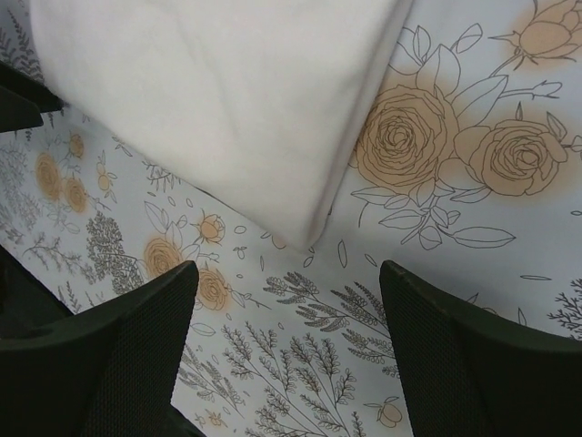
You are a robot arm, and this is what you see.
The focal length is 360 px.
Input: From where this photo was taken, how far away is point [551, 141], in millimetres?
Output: About 117 millimetres from the camera.
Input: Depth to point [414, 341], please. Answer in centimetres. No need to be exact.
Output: Roughly 11 centimetres.
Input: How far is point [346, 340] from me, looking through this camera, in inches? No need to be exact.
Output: I'd estimate 7 inches.
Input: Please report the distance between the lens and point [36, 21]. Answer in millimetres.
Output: 199 millimetres, roughly.
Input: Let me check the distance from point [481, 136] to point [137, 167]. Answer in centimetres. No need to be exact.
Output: That's roughly 20 centimetres.
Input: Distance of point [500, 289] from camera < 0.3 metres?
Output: Yes
